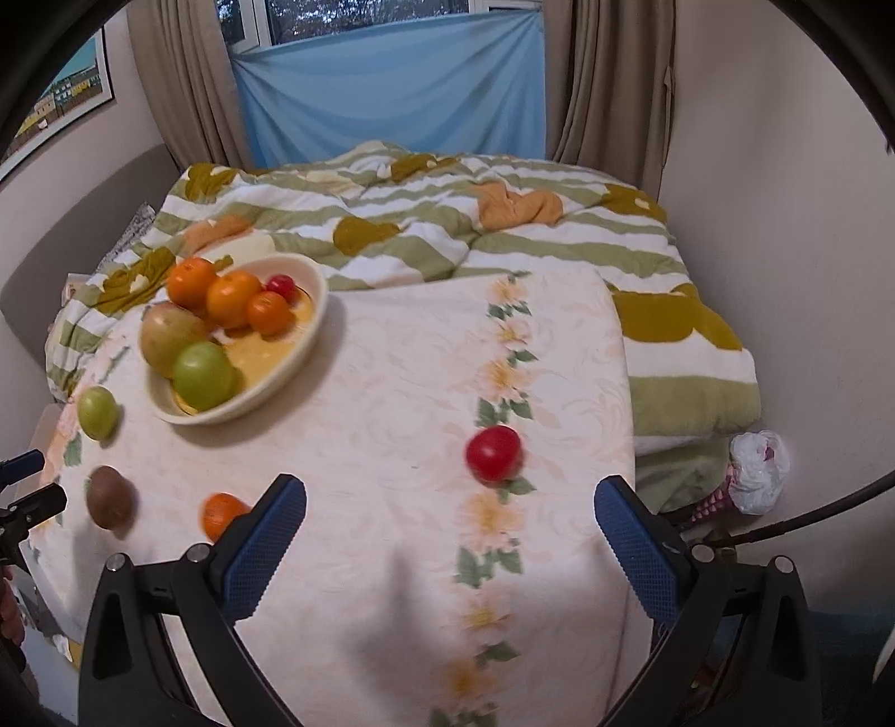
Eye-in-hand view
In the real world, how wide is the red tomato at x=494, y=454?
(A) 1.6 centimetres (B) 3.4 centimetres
(B) 3.4 centimetres
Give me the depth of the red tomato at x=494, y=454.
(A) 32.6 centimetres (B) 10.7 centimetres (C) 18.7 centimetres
(C) 18.7 centimetres
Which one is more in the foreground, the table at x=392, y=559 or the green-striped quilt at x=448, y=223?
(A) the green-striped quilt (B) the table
(B) the table
